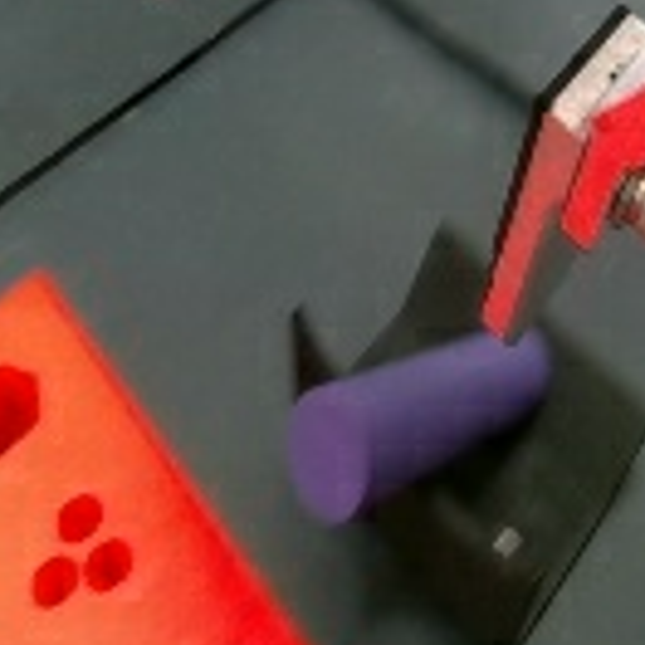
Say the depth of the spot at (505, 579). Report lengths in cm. 27.6
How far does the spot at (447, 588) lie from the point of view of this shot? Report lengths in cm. 31.8
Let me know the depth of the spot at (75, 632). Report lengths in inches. 10.9
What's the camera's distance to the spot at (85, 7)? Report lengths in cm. 45.6
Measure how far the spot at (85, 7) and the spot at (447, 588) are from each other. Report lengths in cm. 33.0
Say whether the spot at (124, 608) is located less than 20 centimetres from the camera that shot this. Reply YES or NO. NO
